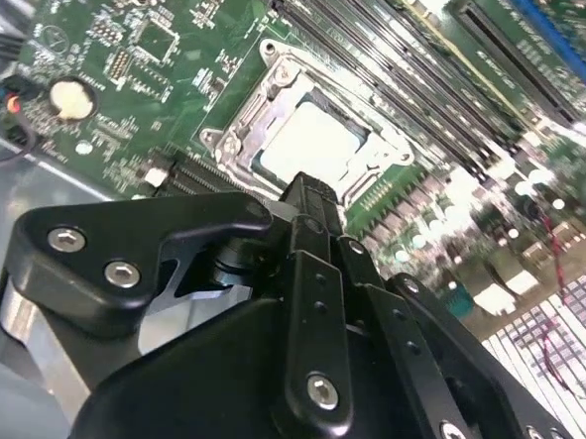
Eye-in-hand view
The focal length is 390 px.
* **proximity winner point (278, 420) vs point (249, 37):** point (278, 420)
* **estimated depth of point (100, 371) (millimetres):** 65
* **point (351, 96) vs point (87, 431) nearer:** point (87, 431)
* **measured distance point (278, 420) to point (32, 228) (millimetres):** 55
* **distance camera to point (32, 228) (millimetres):** 70
